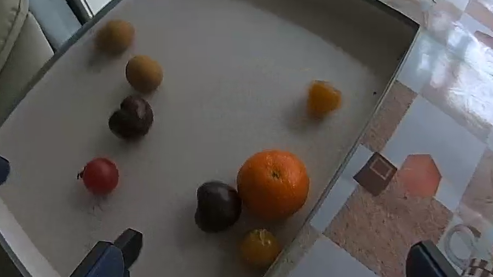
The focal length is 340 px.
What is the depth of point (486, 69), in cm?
23.9
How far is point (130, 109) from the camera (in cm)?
19.9
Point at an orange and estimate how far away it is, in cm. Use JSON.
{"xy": [273, 179], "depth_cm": 17.0}
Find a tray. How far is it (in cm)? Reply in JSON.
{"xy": [239, 26], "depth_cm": 25.2}
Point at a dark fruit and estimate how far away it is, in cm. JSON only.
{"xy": [218, 203], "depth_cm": 17.6}
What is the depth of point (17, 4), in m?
0.424
